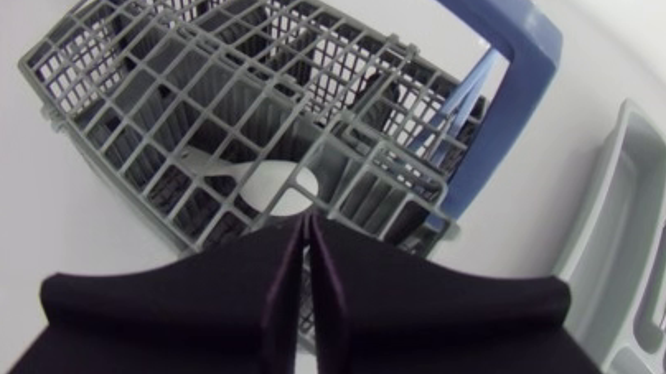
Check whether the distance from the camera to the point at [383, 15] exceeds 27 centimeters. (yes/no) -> yes
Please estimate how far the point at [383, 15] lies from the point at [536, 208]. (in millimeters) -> 256 millimeters
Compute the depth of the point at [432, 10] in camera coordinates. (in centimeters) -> 39.7 centimeters
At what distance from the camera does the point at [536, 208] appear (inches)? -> 11.9 inches
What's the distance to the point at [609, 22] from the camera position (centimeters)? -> 46.9 centimeters
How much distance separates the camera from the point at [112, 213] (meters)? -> 0.242 meters
